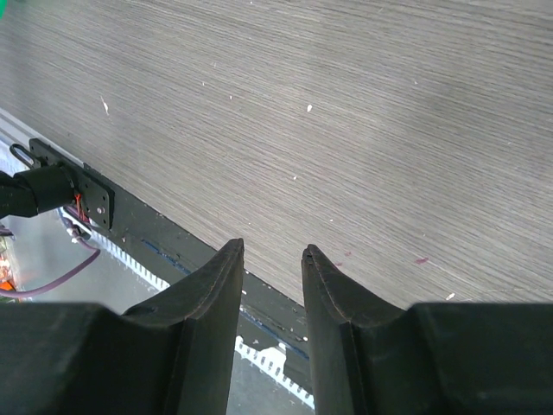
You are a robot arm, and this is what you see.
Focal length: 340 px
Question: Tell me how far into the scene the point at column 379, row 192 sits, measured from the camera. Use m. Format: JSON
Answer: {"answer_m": 0.265}

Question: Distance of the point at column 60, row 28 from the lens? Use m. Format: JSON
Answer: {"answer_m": 0.409}

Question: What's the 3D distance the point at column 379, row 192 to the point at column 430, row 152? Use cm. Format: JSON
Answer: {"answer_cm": 4.8}

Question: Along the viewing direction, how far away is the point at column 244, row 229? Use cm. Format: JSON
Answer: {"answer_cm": 35.6}

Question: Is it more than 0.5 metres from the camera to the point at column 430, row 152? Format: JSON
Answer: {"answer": false}

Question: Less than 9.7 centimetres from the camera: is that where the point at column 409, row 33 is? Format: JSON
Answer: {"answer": false}

